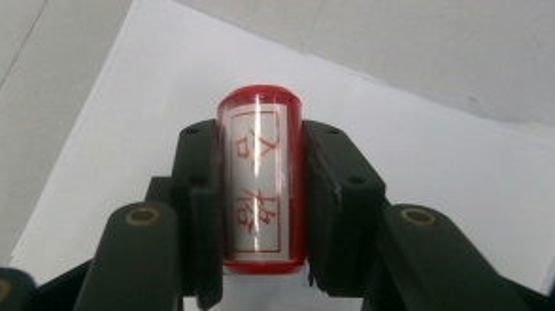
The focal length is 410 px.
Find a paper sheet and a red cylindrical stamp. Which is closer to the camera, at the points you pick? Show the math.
Paper sheet: pixel (493, 172), depth: about 13.1 cm
Red cylindrical stamp: pixel (259, 115), depth: about 10.3 cm
Comparison: 10.3 < 13.1
Answer: red cylindrical stamp
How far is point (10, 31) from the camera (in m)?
0.14
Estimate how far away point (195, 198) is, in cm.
8.3
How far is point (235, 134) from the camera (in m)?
0.10
